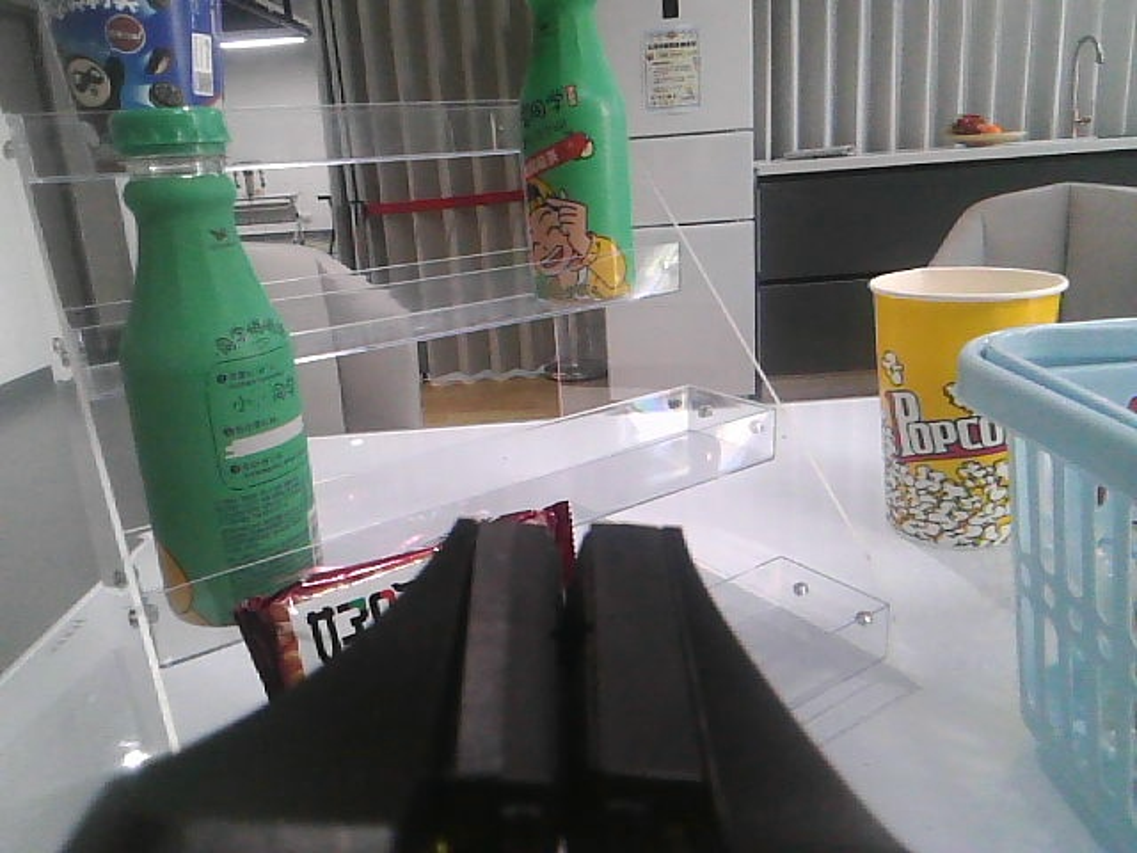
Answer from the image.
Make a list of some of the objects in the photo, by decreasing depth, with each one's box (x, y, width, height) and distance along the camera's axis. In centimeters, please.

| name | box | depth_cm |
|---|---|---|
| beige chair | [931, 183, 206, 137] | 161.7 |
| yellow popcorn bucket | [869, 267, 199, 280] | 58.0 |
| clear acrylic shelf | [700, 556, 190, 183] | 51.4 |
| green bottle | [521, 0, 113, 299] | 49.3 |
| blue snack box | [44, 0, 178, 110] | 42.5 |
| green bottle | [112, 107, 204, 519] | 33.3 |
| red snack bag | [236, 501, 340, 197] | 32.1 |
| light blue plastic basket | [958, 320, 179, 531] | 30.4 |

